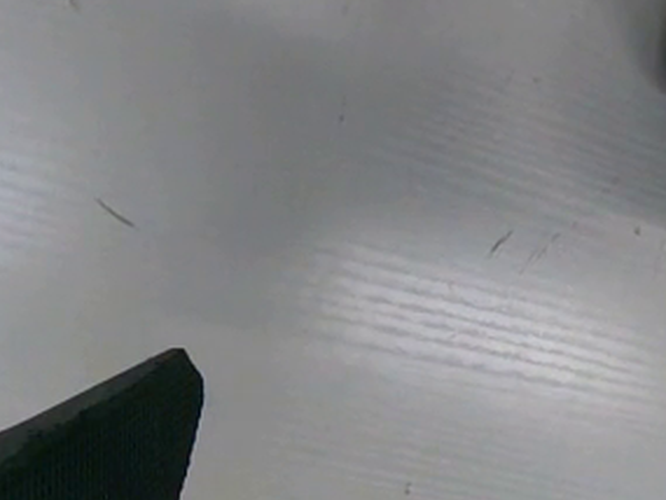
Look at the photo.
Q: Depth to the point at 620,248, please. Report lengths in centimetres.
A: Roughly 30.4 cm.
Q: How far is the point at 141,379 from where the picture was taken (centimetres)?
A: Roughly 13.3 cm.
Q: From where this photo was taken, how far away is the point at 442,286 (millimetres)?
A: Roughly 298 mm.
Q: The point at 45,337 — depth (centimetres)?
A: Roughly 28.1 cm.
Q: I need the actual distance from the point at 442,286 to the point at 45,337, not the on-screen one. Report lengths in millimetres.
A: Roughly 119 mm.
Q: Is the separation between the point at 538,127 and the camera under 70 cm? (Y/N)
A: Y.
